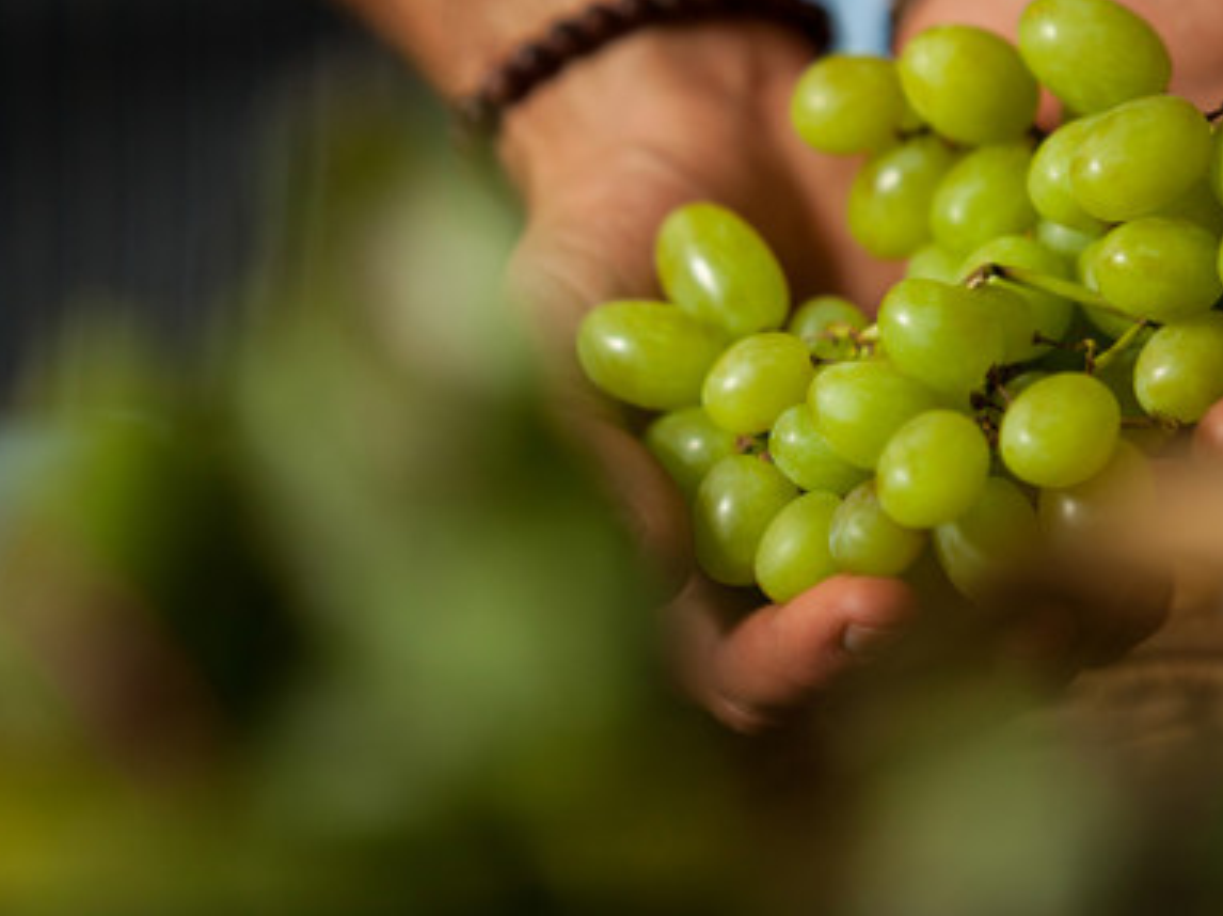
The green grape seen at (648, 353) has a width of 20 millimeters.
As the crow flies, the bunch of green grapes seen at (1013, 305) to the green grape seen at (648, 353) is 71 millimeters.
